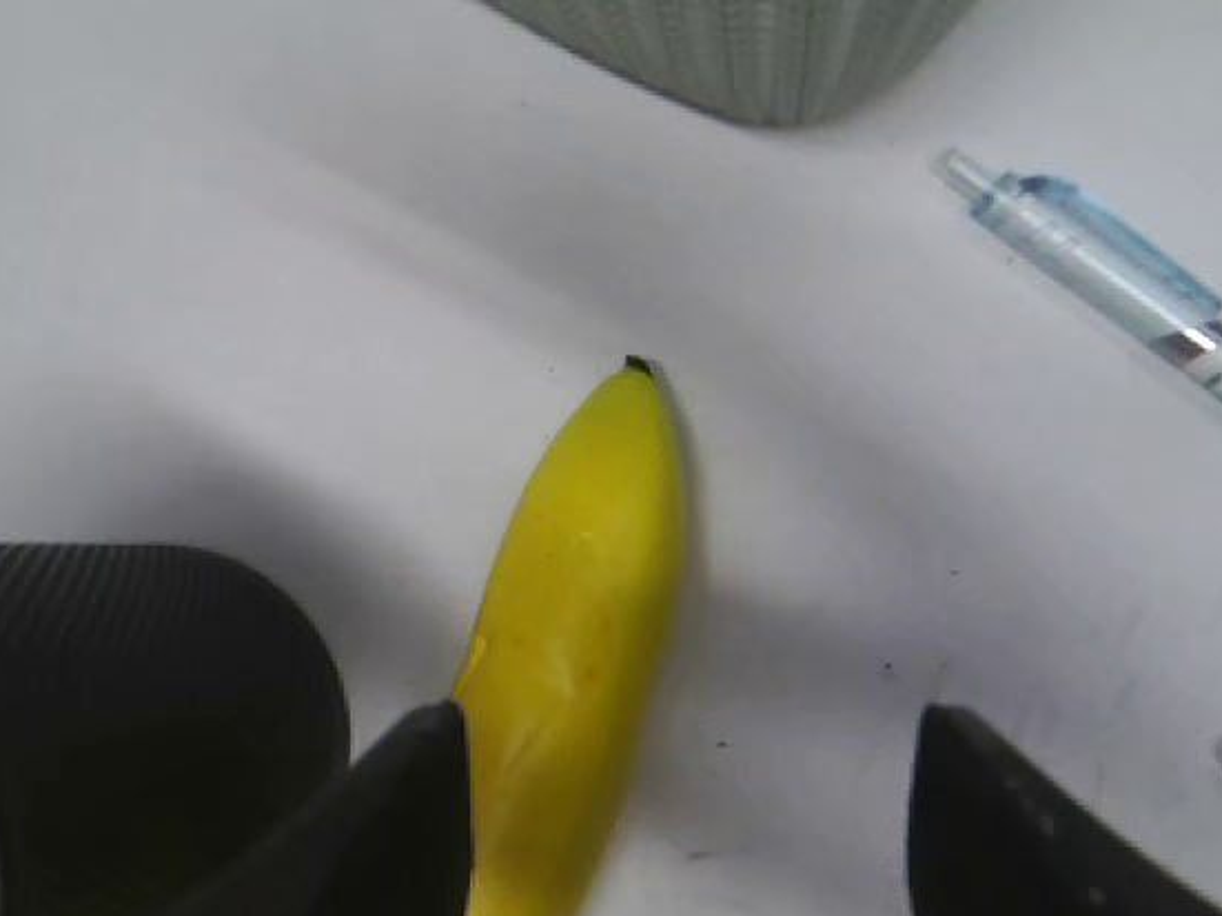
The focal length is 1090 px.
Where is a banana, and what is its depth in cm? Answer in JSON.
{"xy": [584, 599], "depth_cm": 18.6}
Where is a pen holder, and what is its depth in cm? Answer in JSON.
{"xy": [131, 713], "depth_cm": 14.2}
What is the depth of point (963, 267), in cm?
21.2
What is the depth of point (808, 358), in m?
0.213
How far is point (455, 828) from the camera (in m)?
0.112
